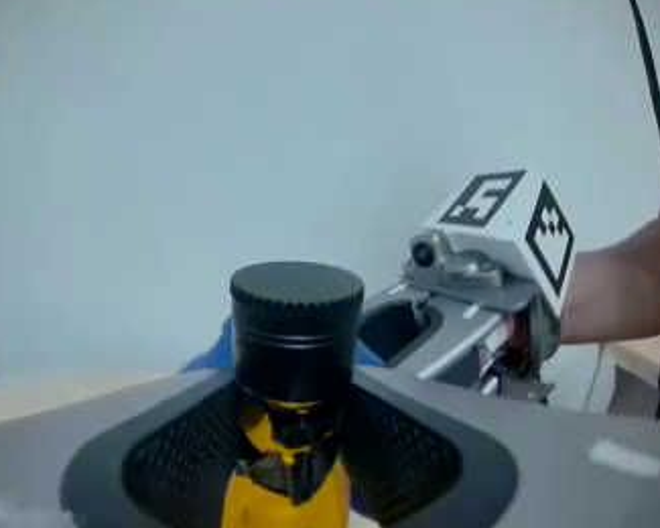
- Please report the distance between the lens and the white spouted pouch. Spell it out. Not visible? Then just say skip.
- skip
